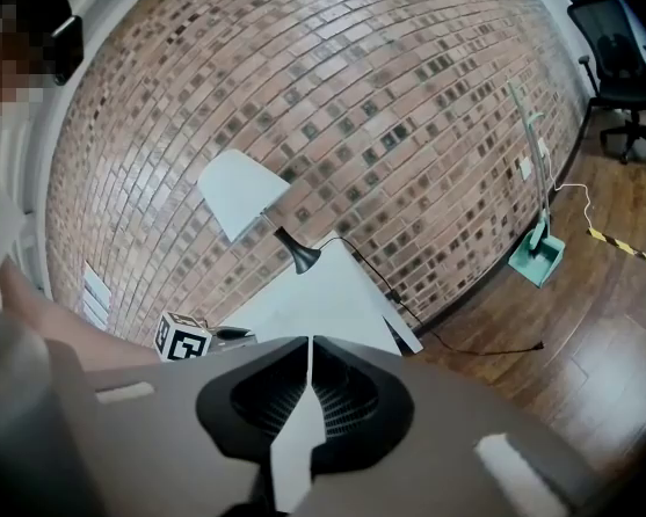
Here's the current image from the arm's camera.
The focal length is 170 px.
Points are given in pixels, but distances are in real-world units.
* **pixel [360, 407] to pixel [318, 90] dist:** 66.8 cm.
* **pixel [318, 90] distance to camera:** 40.5 cm.
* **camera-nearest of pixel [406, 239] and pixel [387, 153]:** Pixel [387, 153].
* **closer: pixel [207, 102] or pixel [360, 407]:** Pixel [360, 407].
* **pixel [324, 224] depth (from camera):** 58.1 cm.
